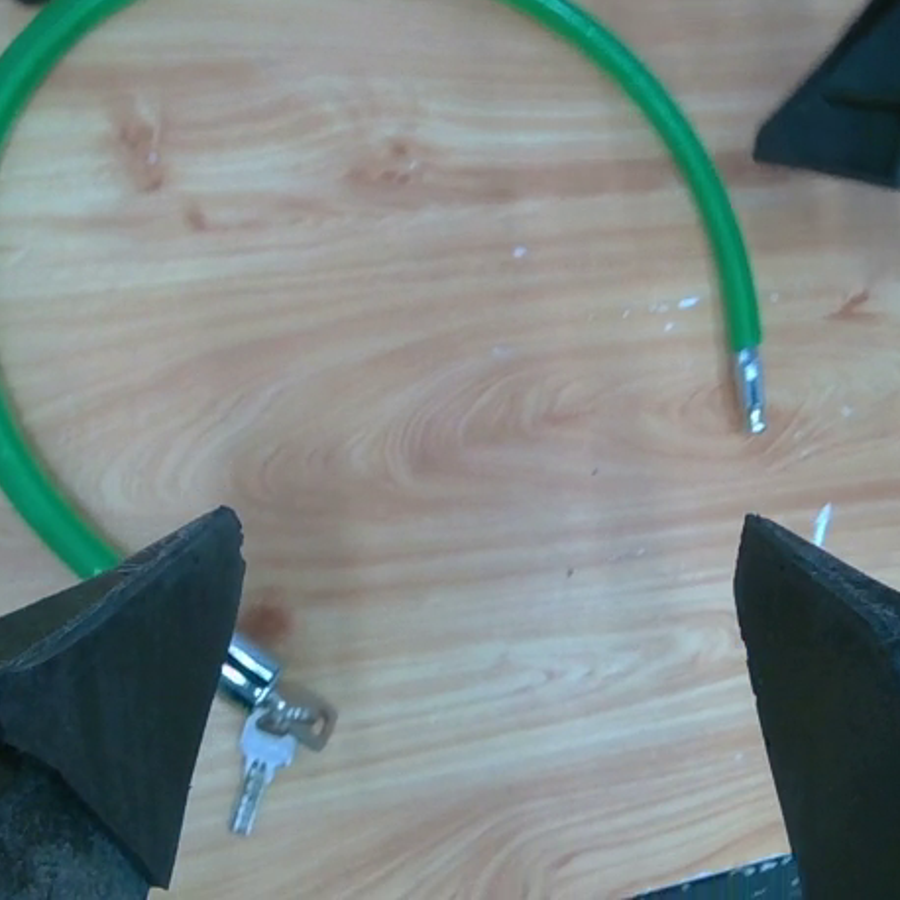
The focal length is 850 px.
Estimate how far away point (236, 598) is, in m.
0.148
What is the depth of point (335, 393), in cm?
30.0
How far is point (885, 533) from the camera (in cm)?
34.0
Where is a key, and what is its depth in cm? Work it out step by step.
Location: (268, 747)
Endpoints: (237, 834), (271, 733)
Apparent size = √((271 − 237)² + (834 − 733)²) = 107 px
True size ≈ 3.3 cm
Depth = focal length × true size / apparent size = 850 × 3.3 / 107 = 26.2 cm
